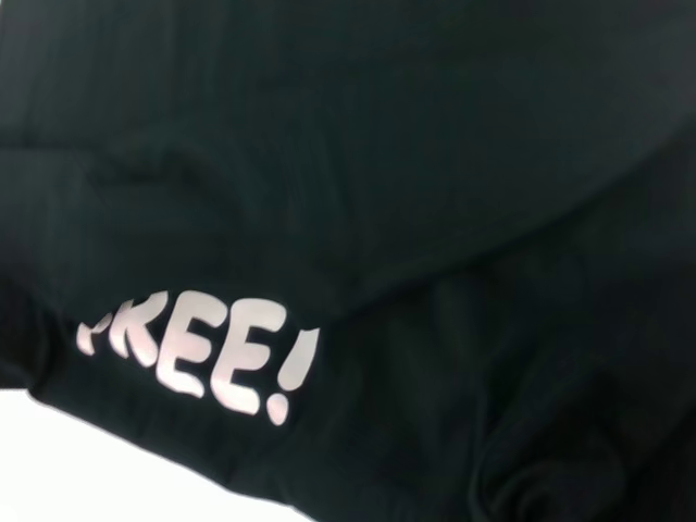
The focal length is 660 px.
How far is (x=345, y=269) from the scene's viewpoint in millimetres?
297

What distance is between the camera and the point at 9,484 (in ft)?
1.416

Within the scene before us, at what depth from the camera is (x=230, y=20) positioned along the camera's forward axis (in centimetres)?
35.3

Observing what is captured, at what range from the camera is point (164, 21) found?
385mm

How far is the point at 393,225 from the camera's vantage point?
28.7cm

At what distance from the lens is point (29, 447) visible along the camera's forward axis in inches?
16.61
